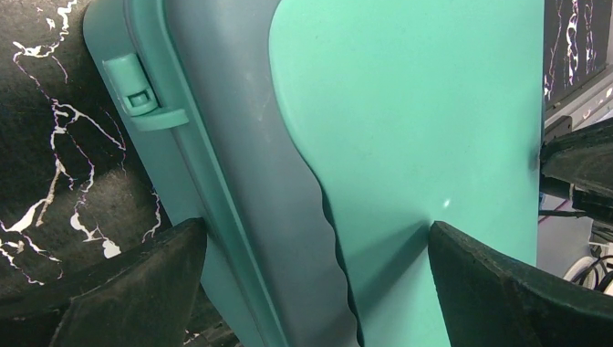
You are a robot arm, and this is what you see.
[INFO] extra depth of the point at x=111, y=106 over the point at x=295, y=56: 12 centimetres
[INFO] depth at the point at x=399, y=3: 11 centimetres
[INFO] the small teal latch at pixel x=138, y=94 depth from viewpoint: 10 centimetres
[INFO] sensor-to-point at x=281, y=260 distance: 11 centimetres
